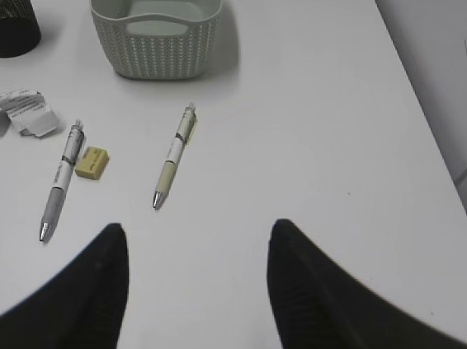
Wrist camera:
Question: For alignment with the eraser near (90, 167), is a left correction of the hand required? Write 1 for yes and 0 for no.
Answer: 1

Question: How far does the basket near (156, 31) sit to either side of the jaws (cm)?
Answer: 4 centimeters to the left

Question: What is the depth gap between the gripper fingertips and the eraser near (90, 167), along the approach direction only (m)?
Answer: roughly 0.27 meters

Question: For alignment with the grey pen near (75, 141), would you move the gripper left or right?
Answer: left

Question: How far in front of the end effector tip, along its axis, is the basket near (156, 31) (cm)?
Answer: roughly 39 centimeters

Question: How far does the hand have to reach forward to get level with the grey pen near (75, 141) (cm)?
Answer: roughly 30 centimeters

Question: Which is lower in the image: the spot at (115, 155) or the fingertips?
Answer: the fingertips

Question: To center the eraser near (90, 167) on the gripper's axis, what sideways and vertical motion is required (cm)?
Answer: 10 centimeters to the left; 9 centimeters down

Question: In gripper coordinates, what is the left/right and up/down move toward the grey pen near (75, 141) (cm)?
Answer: 13 centimeters to the left; 7 centimeters down

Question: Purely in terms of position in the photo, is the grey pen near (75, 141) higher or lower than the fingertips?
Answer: higher

